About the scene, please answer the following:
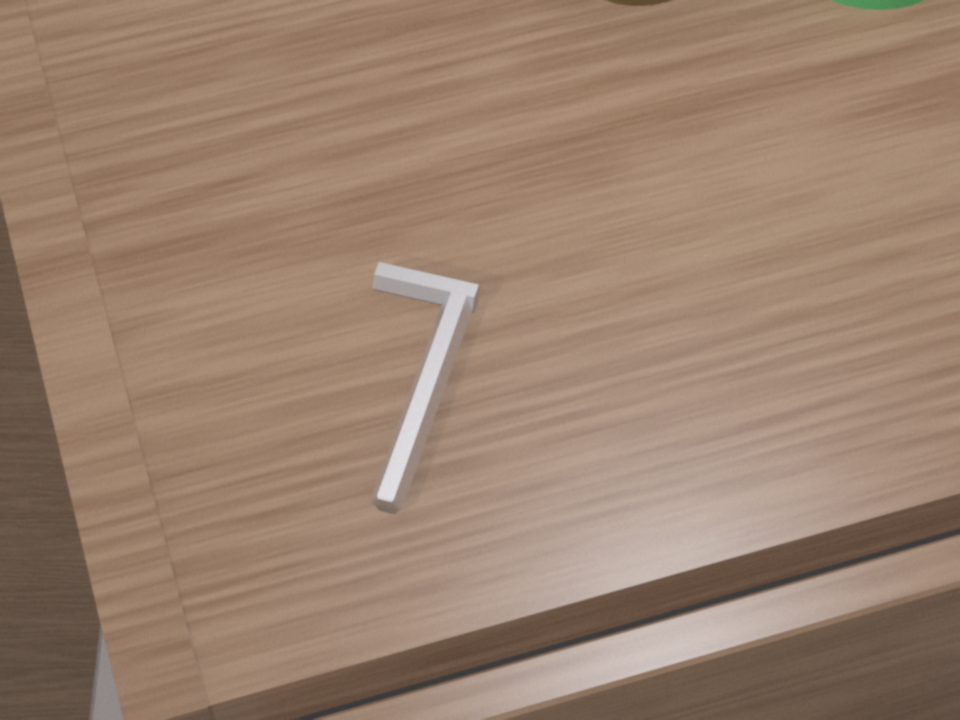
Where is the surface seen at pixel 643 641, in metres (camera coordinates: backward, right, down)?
(-0.462, 0.035, 0.060)

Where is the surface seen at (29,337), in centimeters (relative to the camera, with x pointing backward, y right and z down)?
(-185.6, -38.5, -1.9)

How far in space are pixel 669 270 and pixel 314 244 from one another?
0.268ft

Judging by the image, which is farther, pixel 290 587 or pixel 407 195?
pixel 407 195

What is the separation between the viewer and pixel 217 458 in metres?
0.467

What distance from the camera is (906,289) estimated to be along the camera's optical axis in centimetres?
49.0

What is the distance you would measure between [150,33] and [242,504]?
13.8 centimetres

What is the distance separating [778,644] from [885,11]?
0.168 metres

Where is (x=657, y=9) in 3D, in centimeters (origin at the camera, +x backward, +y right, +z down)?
(-53.8, 4.4, -8.7)

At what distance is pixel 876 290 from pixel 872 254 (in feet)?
0.033

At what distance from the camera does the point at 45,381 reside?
478 mm

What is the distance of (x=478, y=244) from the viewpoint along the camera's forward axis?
0.498 m

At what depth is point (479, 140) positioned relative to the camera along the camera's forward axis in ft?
1.692

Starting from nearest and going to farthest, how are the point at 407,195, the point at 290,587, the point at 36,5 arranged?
the point at 290,587 < the point at 407,195 < the point at 36,5

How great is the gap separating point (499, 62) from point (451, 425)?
0.105 m

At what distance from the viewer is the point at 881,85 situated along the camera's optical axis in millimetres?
524

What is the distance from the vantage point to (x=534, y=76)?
1.728ft

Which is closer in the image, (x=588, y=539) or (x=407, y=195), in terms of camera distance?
(x=588, y=539)

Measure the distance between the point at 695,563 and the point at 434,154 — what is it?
0.405 ft

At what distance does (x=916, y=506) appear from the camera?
18.07 inches

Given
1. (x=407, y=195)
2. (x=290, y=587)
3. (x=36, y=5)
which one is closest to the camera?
(x=290, y=587)

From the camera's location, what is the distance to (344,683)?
445 mm

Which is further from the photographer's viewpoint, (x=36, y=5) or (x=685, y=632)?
(x=36, y=5)
